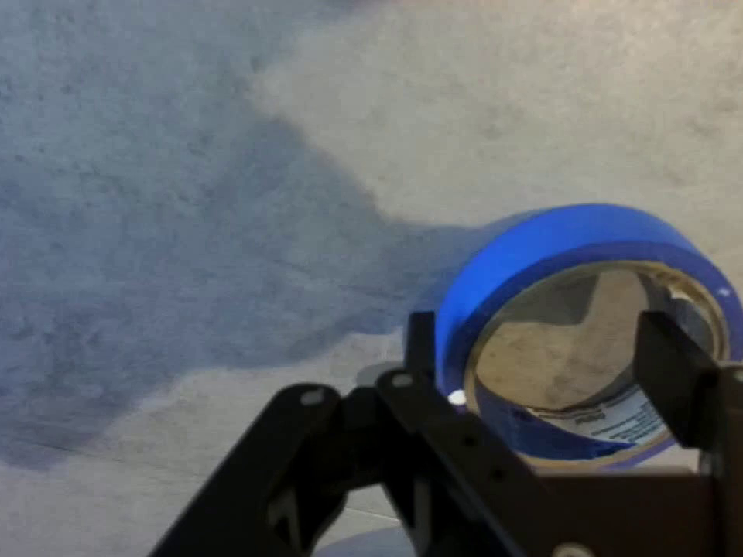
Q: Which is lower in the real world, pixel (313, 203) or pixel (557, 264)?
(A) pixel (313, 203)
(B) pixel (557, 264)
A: (A)
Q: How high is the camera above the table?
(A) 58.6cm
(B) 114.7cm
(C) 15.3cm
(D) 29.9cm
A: (C)
